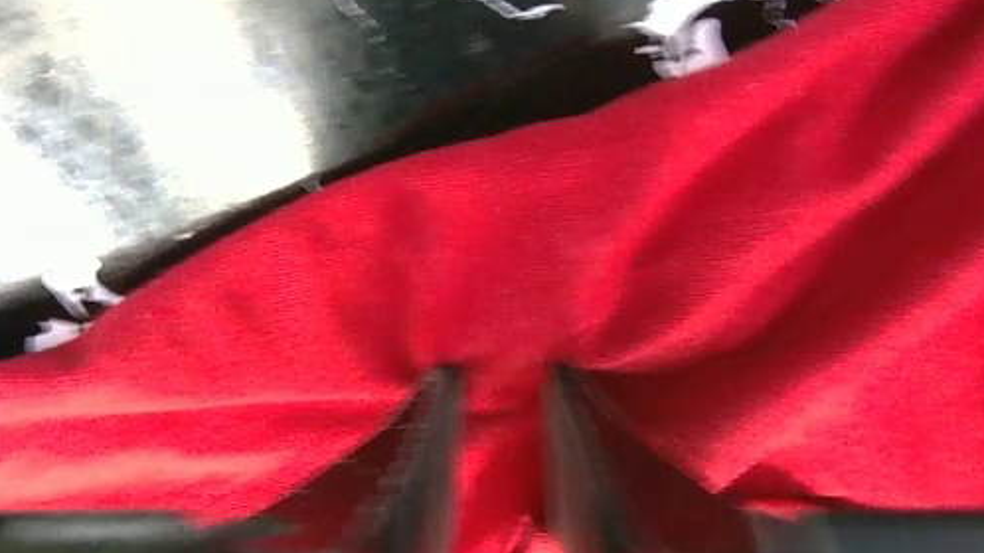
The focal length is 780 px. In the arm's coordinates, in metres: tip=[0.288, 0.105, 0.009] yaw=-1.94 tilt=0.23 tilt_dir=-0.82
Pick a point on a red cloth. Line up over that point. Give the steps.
Red cloth: pixel (836, 253)
Where the gripper would land: (498, 381)
Offset right in the image ≈ 0.051 m
Offset up in the image ≈ 0.037 m
Image right, in the arm's axes = (cos(yaw), sin(yaw)) = (cos(-1.94), sin(-1.94)) = (-0.361, -0.933)
Image up, in the arm's axes = (-sin(yaw), cos(yaw)) = (0.933, -0.361)
Move = offset right × image right + offset up × image up = 0.051 × (-0.361, -0.933) + 0.037 × (0.933, -0.361) = (0.016, -0.061) m
Goal = tip + move = (0.288, 0.105) + (0.016, -0.061) = (0.304, 0.044) m
Length of the move = √(0.016² + (-0.061)²) = 0.063 m
Lined up already (within 0.02 m)? 0.063 ≥ 0.02, so no
